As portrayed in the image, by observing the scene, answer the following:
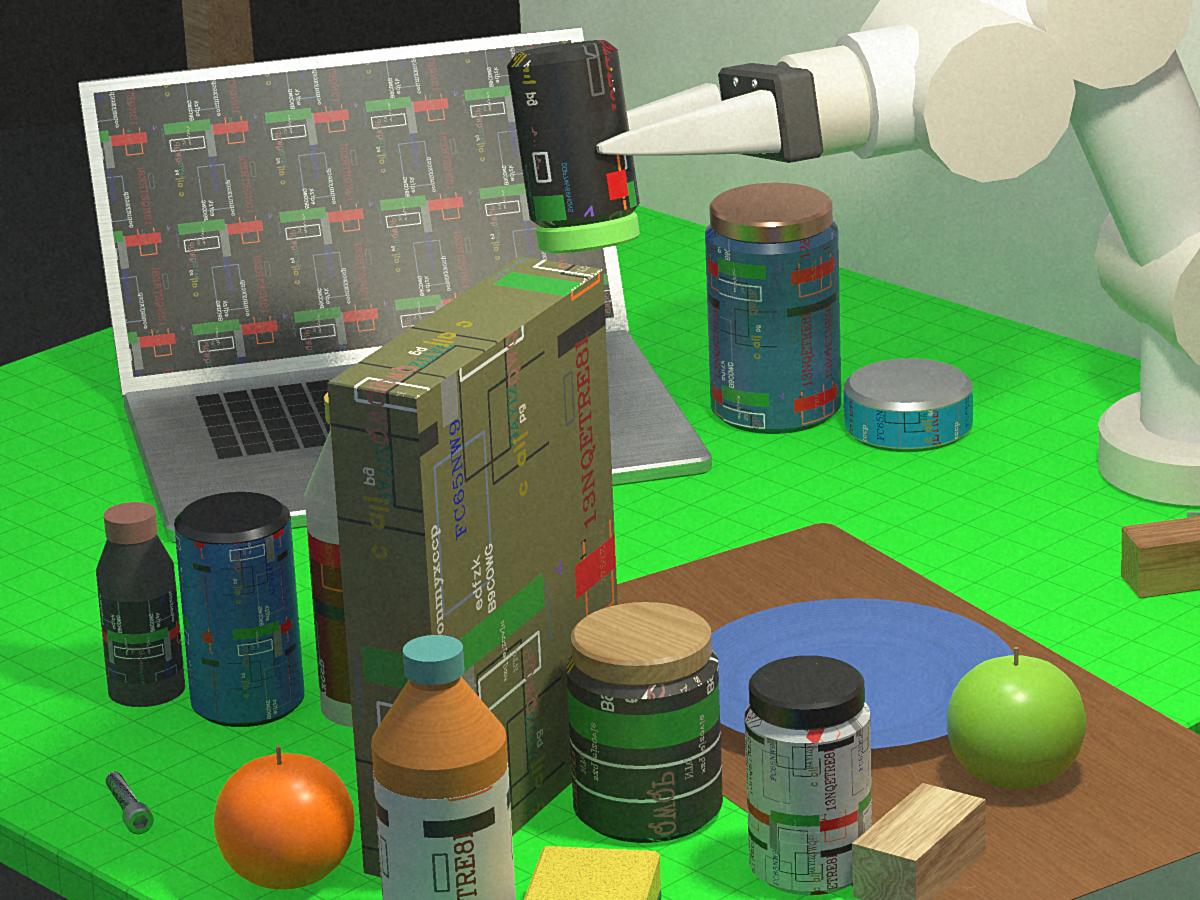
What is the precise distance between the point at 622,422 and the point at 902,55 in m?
0.398

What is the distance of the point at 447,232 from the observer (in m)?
2.758

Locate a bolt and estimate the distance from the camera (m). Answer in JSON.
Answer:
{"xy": [130, 805], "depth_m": 2.149}

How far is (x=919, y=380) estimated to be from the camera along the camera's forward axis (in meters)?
2.604

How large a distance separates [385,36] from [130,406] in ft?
9.672

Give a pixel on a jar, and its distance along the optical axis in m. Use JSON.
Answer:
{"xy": [644, 722], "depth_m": 2.082}

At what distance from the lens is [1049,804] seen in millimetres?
2136

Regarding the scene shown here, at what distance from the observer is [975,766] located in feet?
6.997

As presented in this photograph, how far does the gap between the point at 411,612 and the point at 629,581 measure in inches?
16.47

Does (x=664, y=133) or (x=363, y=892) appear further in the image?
(x=664, y=133)

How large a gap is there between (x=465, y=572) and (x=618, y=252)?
0.941 meters

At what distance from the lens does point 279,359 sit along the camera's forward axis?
107.30 inches

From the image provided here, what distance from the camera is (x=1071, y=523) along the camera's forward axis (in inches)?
97.28

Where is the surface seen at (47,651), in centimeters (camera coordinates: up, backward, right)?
(-12.1, -236.3, -33.1)

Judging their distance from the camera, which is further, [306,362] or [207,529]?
[306,362]

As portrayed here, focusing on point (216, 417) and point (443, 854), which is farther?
point (216, 417)

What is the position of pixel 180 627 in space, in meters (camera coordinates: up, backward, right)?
(-0.107, -2.386, -0.254)

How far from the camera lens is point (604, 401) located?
84.40 inches

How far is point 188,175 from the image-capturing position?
8.959 feet
